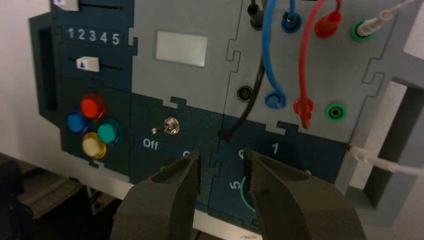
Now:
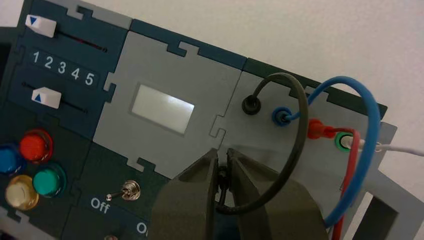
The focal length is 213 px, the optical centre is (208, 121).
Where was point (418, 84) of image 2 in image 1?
out of view
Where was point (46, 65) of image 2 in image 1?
[80, 37]
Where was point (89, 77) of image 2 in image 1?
[114, 37]
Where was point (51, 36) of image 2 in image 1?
[76, 9]
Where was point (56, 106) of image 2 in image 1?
[97, 70]
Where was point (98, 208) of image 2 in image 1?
[150, 146]
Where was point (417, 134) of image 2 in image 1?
out of view
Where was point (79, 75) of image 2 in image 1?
[107, 38]
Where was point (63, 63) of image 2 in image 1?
[92, 32]
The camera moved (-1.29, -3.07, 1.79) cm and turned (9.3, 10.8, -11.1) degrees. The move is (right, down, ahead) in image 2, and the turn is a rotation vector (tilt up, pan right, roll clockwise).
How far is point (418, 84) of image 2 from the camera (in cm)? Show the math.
Match in image 1: out of view, so can't triangulate
Depth ≈ 15.4 cm
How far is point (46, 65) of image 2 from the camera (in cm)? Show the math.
Match in image 1: (80, 37)
Lens distortion: small
Corrected for the turn = (80, 37) rotated by (-9.3, -10.8, 11.1) degrees = (46, 38)
Parallax in y = 38 − 65 = -27 px
Pixels from centre = 38 − 121 = -83 px
Depth = (focal length × move down − pixels from centre × move ahead) / parallax = (213 × (-3.07) − (-83) × 1.79) / (-27) = (-653.91 − (-148.57)) / (-27) = -505.34 / (-27) = 18.7 cm
